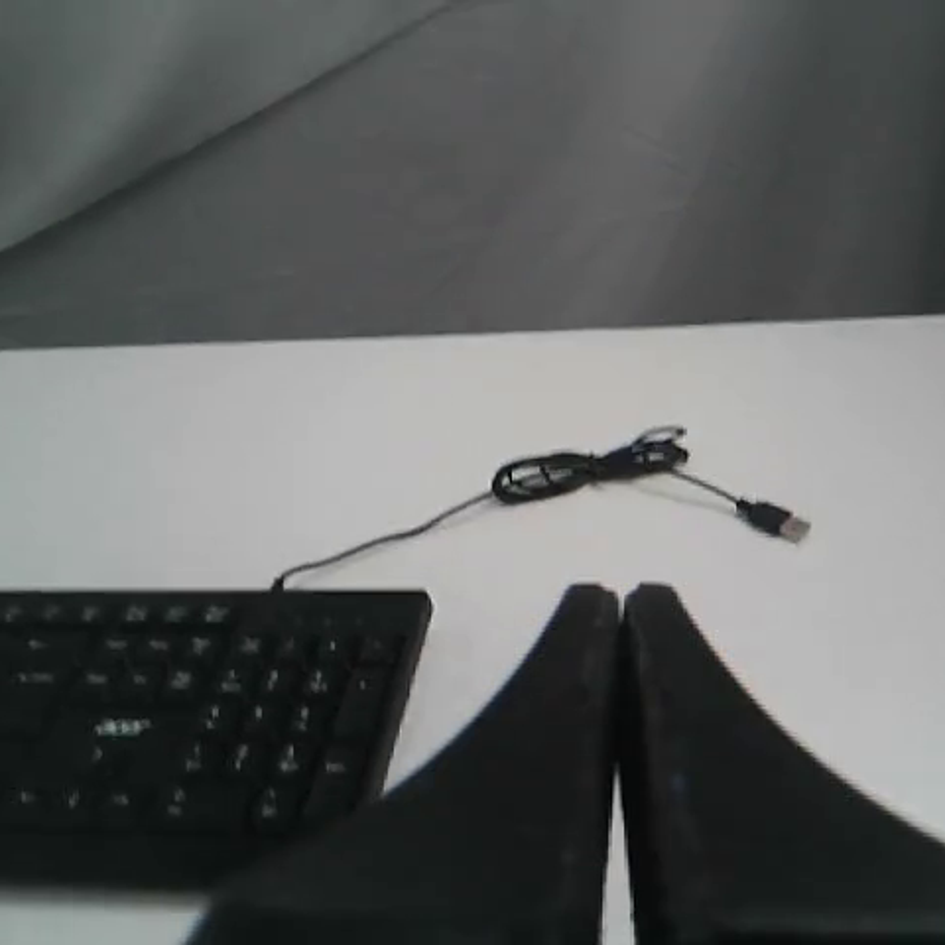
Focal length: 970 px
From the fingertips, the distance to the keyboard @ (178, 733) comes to 13.6 in.
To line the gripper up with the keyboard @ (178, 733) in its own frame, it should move 6.9 in to the left and 7.2 in down.
